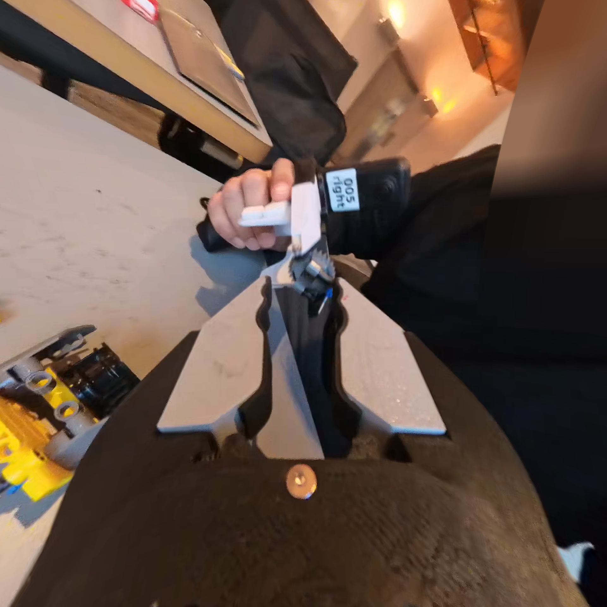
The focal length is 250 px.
distance from camera to the spot at pixel [323, 407]	0.24 m.
range to the spot at pixel [125, 198]	0.23 m.
farther one between the spot at pixel [311, 383] and the spot at pixel [455, 34]	The spot at pixel [455, 34].
